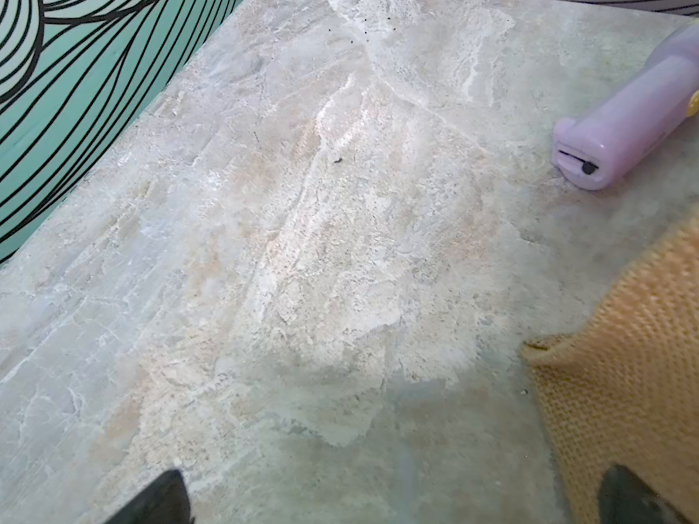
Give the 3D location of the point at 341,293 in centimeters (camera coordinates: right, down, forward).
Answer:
(-0.3, 1.4, 19.9)

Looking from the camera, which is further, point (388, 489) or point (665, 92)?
point (665, 92)

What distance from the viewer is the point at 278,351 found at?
18.7cm

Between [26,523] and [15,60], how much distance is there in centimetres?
23.5

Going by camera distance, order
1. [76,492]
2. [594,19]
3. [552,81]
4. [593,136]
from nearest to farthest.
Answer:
1. [76,492]
2. [593,136]
3. [552,81]
4. [594,19]

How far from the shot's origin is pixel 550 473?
0.487ft

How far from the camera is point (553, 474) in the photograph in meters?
0.148

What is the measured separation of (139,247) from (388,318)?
0.434 ft

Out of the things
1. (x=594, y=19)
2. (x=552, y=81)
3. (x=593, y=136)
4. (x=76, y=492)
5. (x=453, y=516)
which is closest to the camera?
(x=453, y=516)

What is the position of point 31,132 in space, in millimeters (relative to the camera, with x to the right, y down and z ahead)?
(-195, -76, 281)

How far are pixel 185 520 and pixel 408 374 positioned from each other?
9.7cm

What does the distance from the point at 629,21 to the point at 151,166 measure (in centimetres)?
35.3

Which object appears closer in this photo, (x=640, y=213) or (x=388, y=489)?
(x=388, y=489)

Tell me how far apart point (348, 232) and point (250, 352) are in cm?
7.1

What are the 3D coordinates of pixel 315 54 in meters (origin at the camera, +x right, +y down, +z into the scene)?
(-0.024, -0.141, 0.304)

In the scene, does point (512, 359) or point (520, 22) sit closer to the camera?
point (512, 359)

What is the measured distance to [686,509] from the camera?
0.109 m

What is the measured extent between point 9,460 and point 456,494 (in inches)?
6.64

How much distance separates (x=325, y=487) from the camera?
157 mm

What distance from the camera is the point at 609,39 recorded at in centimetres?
28.6

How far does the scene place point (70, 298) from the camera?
0.705 ft

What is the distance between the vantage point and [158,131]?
0.275 metres

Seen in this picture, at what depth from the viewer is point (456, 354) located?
0.579 feet
